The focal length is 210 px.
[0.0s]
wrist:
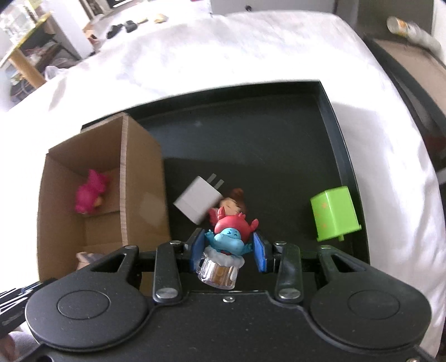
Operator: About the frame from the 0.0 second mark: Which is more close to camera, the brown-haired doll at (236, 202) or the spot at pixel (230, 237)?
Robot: the spot at pixel (230, 237)
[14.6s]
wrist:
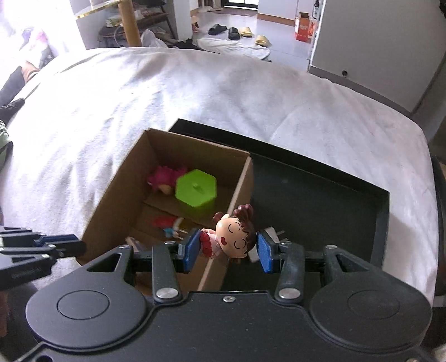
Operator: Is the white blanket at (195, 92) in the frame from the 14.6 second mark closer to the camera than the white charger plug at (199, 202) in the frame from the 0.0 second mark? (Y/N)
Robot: N
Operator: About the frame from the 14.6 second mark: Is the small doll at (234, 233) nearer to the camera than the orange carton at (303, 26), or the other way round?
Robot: the small doll
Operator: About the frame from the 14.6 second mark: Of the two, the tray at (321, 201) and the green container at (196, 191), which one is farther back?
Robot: the tray
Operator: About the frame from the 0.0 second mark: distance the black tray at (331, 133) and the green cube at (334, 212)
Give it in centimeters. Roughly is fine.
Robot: 12 cm
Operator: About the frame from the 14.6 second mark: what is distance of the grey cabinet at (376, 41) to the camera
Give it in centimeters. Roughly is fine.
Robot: 87 cm
